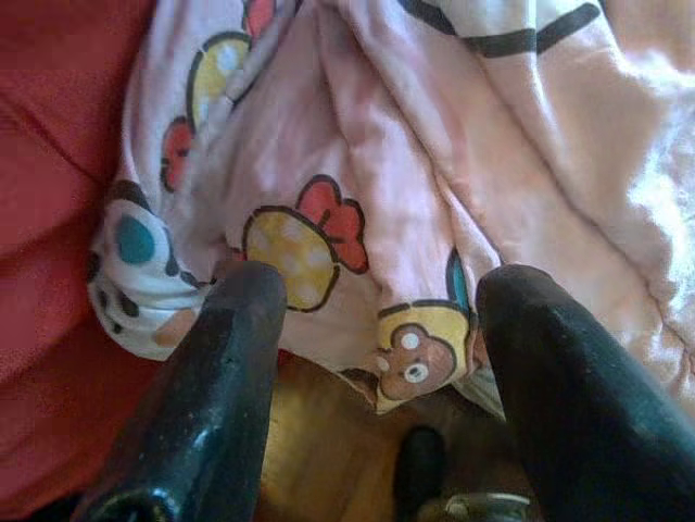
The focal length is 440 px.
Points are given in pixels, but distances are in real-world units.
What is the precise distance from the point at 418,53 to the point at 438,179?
0.185ft

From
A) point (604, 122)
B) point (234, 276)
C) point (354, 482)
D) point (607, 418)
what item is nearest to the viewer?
point (607, 418)

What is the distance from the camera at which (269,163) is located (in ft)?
0.724

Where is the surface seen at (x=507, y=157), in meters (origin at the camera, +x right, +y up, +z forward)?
(0.075, 0.048, 0.202)

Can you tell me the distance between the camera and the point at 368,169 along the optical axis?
0.660 ft

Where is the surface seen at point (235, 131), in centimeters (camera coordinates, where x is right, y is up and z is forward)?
(-5.8, 6.7, 22.7)

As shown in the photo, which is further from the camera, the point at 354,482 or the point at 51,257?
the point at 354,482

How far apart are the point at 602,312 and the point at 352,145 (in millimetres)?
154

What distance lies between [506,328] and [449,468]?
0.625 meters

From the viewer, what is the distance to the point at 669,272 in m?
0.216

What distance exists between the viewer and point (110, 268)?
0.229 metres

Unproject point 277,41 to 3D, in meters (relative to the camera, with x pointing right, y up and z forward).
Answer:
(-0.034, 0.107, 0.213)

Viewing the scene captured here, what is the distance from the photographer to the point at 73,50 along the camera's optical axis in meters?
0.201

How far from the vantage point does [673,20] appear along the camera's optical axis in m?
0.183

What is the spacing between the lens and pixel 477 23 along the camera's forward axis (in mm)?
182

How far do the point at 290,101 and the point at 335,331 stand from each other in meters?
0.120

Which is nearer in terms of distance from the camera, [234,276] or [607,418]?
[607,418]

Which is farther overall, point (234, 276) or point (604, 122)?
point (604, 122)

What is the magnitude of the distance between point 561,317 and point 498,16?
0.157 m

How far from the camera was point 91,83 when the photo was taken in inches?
8.25

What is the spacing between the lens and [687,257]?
0.714ft

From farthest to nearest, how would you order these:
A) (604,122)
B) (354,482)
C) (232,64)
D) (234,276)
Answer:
(354,482), (232,64), (604,122), (234,276)

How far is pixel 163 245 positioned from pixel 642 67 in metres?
0.241
